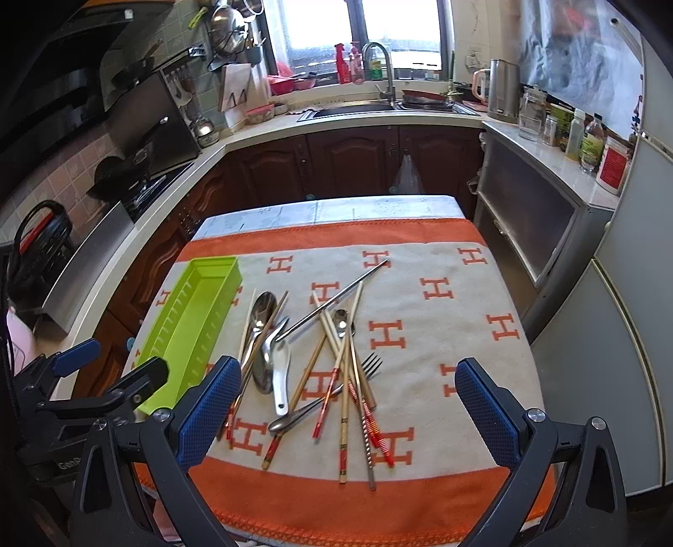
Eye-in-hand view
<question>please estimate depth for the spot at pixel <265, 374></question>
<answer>The camera is separated from the spot at pixel <265, 374> by 11.9 in.</answer>
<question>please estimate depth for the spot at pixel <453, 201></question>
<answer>The camera is separated from the spot at pixel <453, 201> by 21.8 in.</answer>
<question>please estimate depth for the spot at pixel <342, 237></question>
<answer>The camera is separated from the spot at pixel <342, 237> by 19.3 in.</answer>
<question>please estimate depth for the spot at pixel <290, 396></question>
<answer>The camera is separated from the spot at pixel <290, 396> by 11.8 in.</answer>
